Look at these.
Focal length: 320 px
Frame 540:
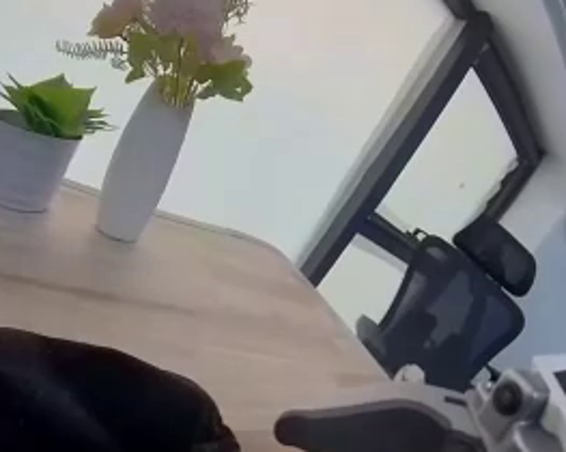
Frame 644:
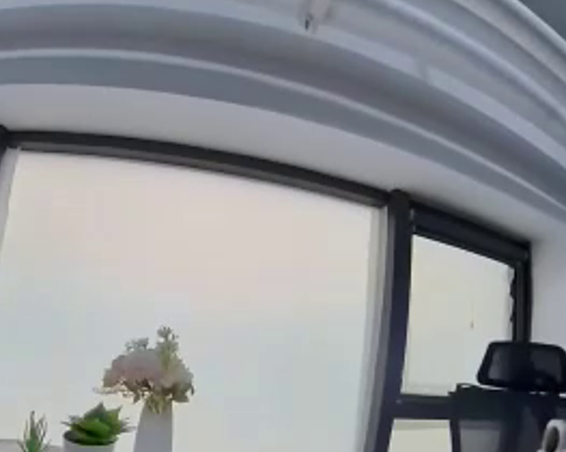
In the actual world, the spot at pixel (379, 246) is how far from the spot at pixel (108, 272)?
44.2 inches

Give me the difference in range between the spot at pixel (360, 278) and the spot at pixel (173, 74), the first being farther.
14.7 inches

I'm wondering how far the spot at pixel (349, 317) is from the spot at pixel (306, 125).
29.8 inches

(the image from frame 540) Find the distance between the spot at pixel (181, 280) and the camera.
15.0 inches

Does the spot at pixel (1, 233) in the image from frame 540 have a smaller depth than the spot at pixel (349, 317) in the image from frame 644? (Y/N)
Y

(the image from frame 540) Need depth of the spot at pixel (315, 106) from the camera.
43.4 inches

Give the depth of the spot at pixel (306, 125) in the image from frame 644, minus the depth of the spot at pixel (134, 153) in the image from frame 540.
30.4 inches

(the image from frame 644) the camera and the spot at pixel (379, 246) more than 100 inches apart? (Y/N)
N

